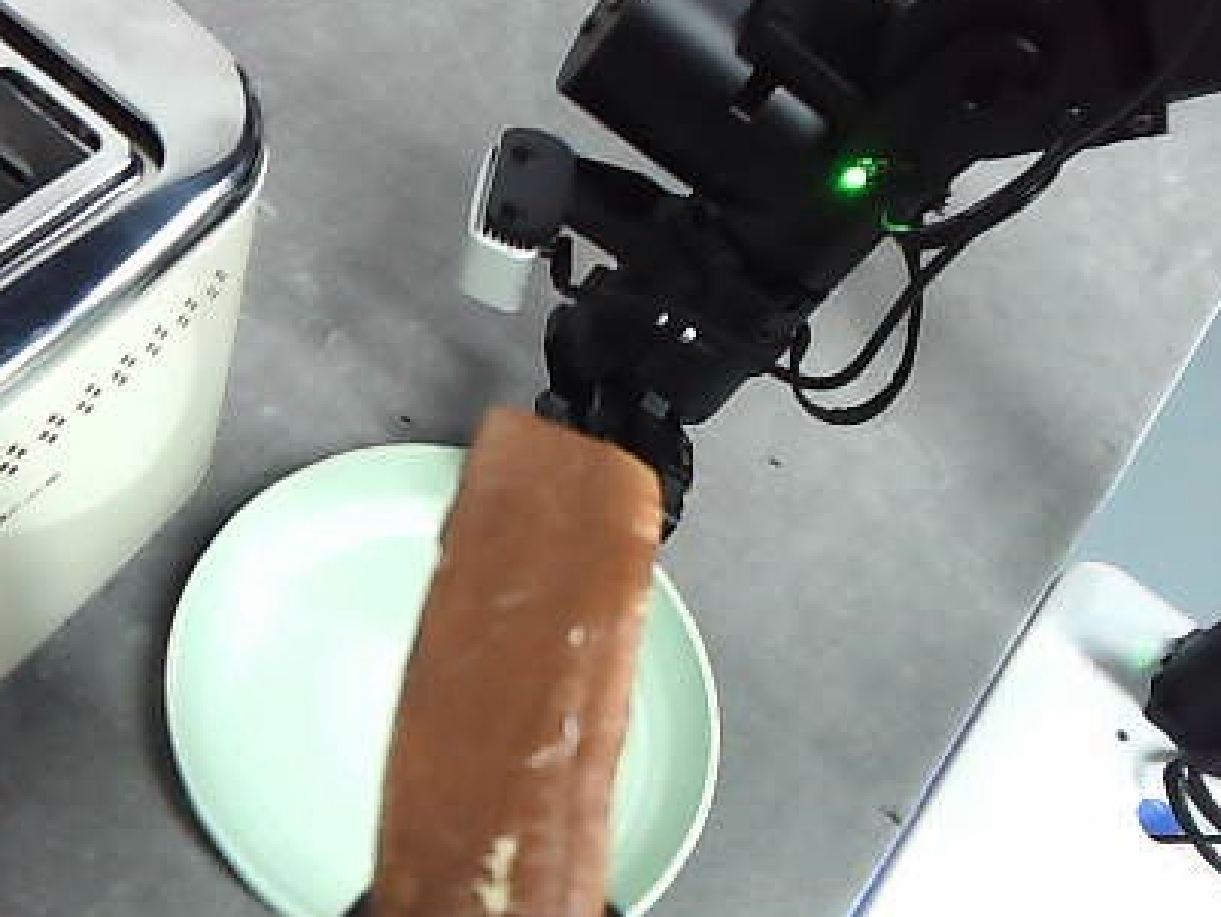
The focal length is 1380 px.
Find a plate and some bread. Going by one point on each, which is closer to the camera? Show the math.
Plate: pixel (296, 699), depth ≈ 49.5 cm
Bread: pixel (511, 712), depth ≈ 8.7 cm
Compare the depths: 8.7 < 49.5
Answer: bread
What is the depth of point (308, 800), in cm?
47.7
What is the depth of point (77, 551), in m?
0.431
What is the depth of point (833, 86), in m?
0.383
